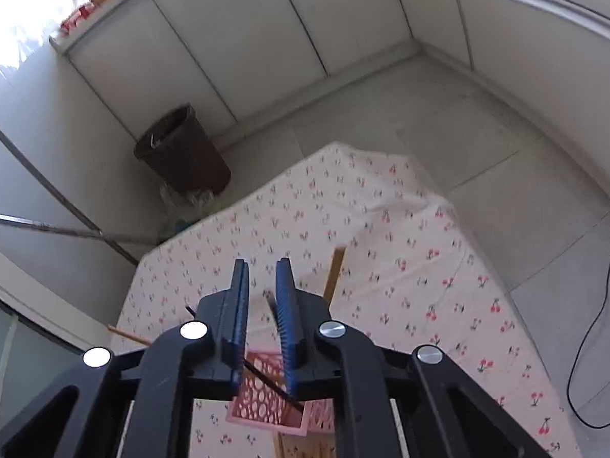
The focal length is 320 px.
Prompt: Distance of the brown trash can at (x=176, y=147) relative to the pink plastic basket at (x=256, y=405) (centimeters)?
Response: 83.2

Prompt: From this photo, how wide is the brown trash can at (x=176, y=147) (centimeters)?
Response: 21.2

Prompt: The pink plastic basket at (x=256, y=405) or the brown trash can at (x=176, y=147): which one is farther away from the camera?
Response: brown trash can

